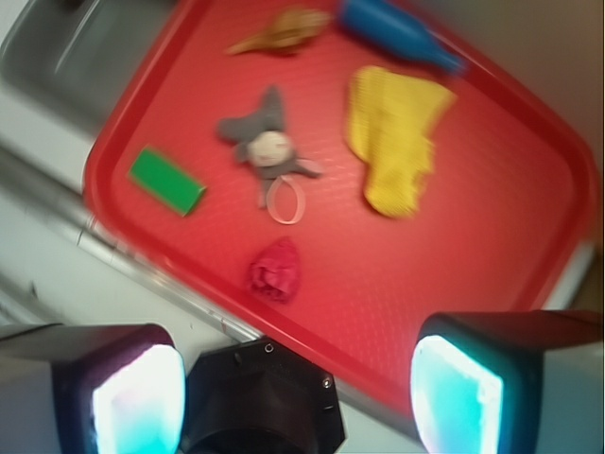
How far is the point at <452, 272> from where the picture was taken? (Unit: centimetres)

Around 30 centimetres.

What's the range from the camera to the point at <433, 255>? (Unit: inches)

That's 12 inches.

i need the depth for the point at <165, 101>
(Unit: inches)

That's 11 inches.

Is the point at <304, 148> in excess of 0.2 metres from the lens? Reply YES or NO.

YES.

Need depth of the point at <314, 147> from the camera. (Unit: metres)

It's roughly 0.29 metres from the lens.

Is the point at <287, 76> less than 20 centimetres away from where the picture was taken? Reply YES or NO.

NO.

